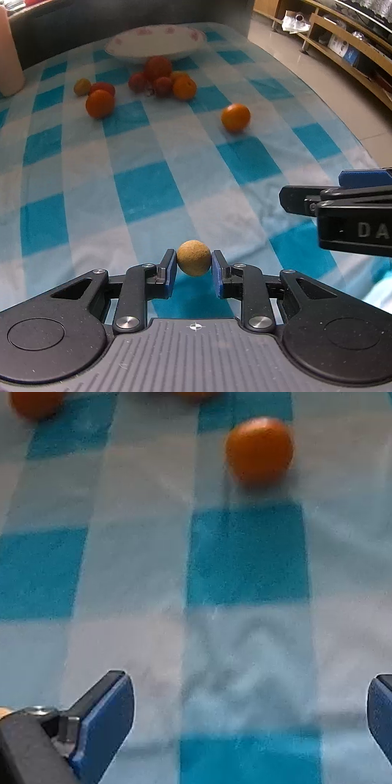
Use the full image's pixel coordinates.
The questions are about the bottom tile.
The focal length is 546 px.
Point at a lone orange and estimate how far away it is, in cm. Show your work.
Position in the image: (258, 450)
Endpoints: (259, 418), (259, 489)
Apparent size = 489 - 418 = 71 px
Physical size ≈ 3.6 cm
Depth = focal length × physical size / apparent size = 546 × 3.6 / 71 = 27.7 cm
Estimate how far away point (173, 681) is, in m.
0.223
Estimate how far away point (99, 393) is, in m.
0.347
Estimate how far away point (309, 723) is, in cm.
20.4
